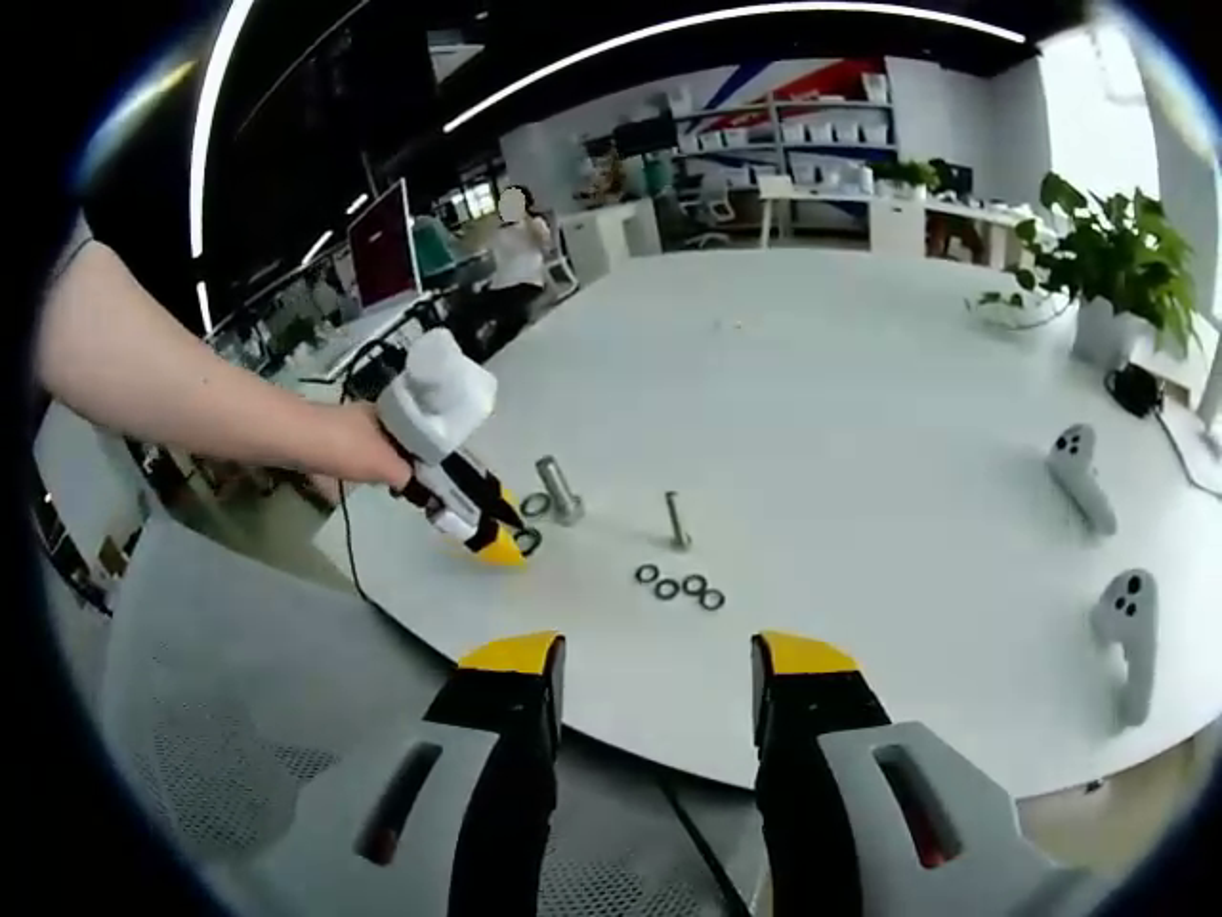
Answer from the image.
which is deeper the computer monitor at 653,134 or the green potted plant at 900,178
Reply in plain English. Looks like the computer monitor.
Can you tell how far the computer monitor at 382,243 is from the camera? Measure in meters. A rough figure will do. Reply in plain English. Close to 0.64 m.
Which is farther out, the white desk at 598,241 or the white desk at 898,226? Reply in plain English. The more distant is the white desk at 598,241.
